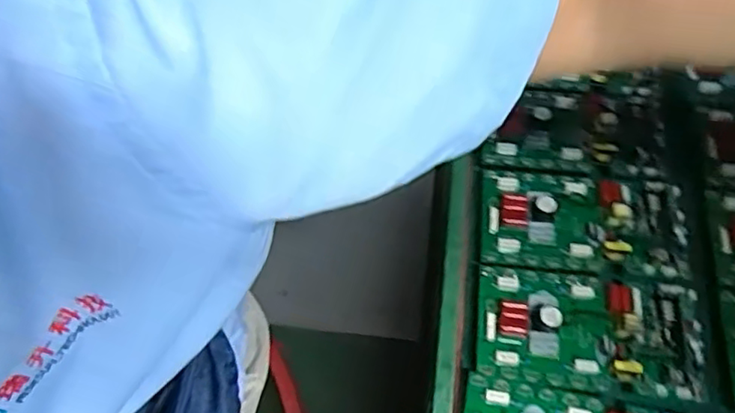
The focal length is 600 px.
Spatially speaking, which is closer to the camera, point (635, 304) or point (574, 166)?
point (635, 304)

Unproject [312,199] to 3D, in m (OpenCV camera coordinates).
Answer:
(-0.022, -0.003, 0.239)

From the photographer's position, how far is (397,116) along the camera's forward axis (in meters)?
0.232

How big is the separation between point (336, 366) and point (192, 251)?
3.096 feet

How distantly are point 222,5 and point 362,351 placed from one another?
3.256 feet

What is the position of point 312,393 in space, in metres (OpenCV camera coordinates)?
(-0.104, 0.350, 1.120)

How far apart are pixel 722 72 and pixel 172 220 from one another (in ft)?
2.601

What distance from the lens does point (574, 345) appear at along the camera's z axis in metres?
0.615

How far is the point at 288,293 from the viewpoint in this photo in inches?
46.82

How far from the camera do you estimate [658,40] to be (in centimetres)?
24.7

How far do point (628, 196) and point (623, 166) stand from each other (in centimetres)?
5.0

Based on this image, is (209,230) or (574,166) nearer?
(209,230)

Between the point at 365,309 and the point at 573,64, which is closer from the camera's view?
the point at 573,64

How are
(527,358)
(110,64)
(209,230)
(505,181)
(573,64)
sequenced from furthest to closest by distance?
(505,181), (527,358), (573,64), (209,230), (110,64)

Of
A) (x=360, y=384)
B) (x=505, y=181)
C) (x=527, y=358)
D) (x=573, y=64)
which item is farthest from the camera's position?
(x=360, y=384)

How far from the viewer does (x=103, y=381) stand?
270 mm

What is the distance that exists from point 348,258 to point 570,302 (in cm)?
61.9

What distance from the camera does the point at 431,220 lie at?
1.156 m

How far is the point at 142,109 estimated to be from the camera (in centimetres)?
18.0

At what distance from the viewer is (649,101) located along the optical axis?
30.46 inches

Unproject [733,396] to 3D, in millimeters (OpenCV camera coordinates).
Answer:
(363, 189, 591)

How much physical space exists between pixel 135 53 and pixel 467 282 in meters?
0.567

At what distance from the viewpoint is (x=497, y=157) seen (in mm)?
734
